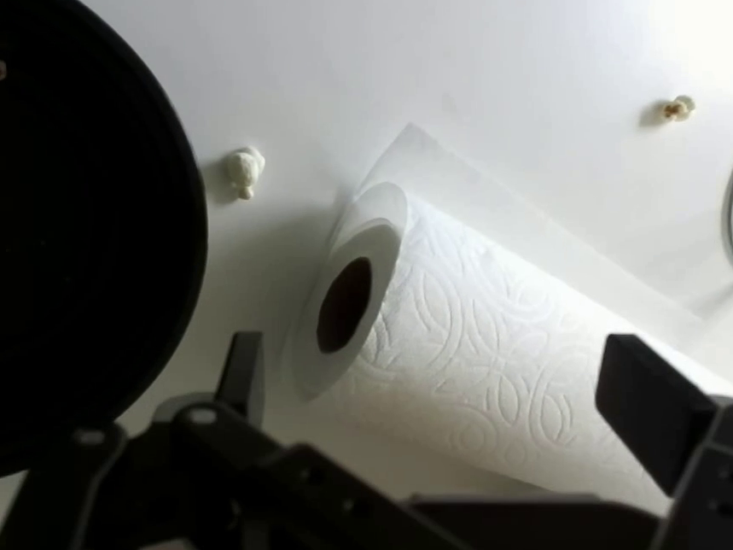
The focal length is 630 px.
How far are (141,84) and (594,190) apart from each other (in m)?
0.286

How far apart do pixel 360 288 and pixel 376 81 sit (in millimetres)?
104

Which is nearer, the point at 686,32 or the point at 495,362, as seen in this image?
the point at 495,362

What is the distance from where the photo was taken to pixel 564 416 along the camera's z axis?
29.8 cm

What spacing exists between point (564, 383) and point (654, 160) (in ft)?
0.644

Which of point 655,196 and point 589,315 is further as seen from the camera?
point 655,196

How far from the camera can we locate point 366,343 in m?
0.251

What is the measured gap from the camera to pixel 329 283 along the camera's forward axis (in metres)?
0.307

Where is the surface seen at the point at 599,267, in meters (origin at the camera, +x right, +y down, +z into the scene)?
(0.148, -0.004, 0.417)

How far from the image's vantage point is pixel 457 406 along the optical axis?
27.6 cm

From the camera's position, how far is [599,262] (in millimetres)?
416

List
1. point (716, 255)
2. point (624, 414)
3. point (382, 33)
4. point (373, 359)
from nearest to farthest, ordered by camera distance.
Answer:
1. point (624, 414)
2. point (373, 359)
3. point (382, 33)
4. point (716, 255)

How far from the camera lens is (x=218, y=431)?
4.26 inches

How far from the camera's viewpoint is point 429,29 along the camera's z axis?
322 millimetres

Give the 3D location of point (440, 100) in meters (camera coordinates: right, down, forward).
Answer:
(0.038, -0.091, 0.334)

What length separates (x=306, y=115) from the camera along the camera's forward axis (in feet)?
0.986

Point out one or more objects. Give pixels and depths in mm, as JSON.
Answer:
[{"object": "black bowl", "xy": [190, 209], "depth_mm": 233}, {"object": "paper roll", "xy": [485, 295], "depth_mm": 280}]

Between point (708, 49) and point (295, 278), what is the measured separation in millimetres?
306
